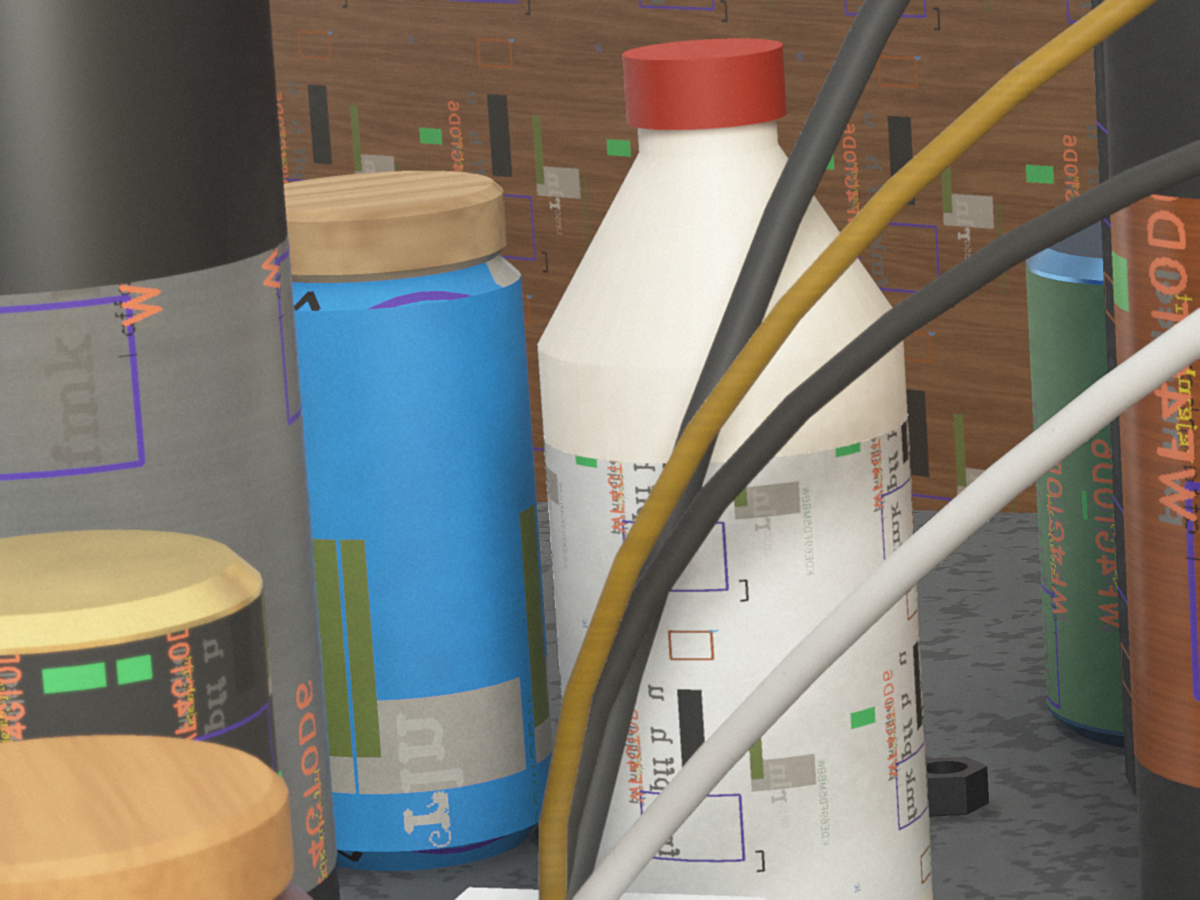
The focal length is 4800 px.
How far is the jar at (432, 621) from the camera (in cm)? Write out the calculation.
Real size ≈ 14.7 cm
Endpoints: (397, 171), (452, 865)
Size in pixels = √((452 − 397)² + (865 − 171)²) = 696 px
Depth = focal length × real size ÷ size in pixels = 4800 × 14.7 ÷ 696 = 101.4 cm
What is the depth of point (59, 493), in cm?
81.5
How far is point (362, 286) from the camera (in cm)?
97.9
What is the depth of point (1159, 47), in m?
0.858
